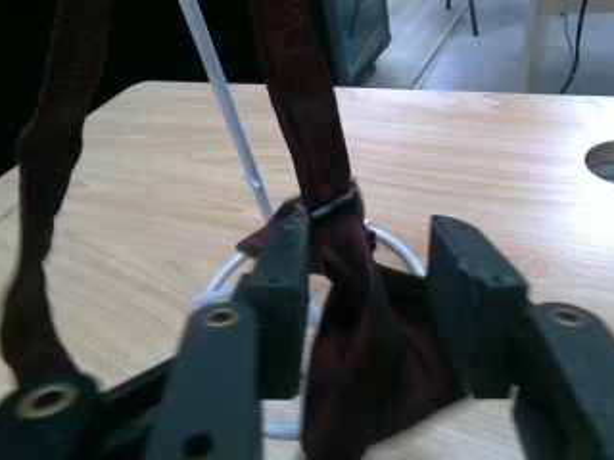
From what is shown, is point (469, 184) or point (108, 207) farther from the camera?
point (108, 207)

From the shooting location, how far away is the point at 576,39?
1116 millimetres

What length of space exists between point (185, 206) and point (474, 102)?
0.253m

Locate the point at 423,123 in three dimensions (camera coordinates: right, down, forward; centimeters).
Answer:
(9.6, -8.8, 33.7)

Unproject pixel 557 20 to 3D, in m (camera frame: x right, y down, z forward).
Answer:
(0.806, -0.678, 1.277)

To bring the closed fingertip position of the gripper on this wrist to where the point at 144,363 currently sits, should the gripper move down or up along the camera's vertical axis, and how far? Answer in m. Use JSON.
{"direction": "down", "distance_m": 0.067}

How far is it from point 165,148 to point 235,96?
99mm

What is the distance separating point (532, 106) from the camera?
31.9 cm

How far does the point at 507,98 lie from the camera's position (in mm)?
335

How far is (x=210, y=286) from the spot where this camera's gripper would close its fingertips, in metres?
0.168

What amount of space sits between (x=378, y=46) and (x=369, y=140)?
1814mm

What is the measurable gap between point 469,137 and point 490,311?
10.56 inches

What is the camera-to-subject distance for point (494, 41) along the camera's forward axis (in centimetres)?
181.3

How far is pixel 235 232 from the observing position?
0.968 feet

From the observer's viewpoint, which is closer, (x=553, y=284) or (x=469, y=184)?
(x=553, y=284)

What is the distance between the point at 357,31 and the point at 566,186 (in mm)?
1805

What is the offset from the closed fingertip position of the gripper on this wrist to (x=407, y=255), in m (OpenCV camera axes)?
(0.041, 0.008, 0.124)

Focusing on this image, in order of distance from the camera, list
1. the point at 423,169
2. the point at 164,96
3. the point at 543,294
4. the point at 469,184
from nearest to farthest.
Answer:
the point at 543,294 < the point at 469,184 < the point at 423,169 < the point at 164,96

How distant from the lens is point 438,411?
17.9 cm

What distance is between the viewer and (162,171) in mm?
380

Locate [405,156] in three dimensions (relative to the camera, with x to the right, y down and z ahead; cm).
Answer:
(7.5, -5.6, 31.2)

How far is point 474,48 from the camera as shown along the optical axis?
5.945ft

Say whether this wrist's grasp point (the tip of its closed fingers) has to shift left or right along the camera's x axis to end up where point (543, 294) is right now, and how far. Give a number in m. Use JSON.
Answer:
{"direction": "right", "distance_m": 0.104}

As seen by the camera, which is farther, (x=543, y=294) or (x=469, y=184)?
(x=469, y=184)

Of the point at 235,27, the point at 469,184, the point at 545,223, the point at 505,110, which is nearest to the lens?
the point at 545,223

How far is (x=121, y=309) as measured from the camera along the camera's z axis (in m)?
0.270

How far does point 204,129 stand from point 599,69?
63.48 inches
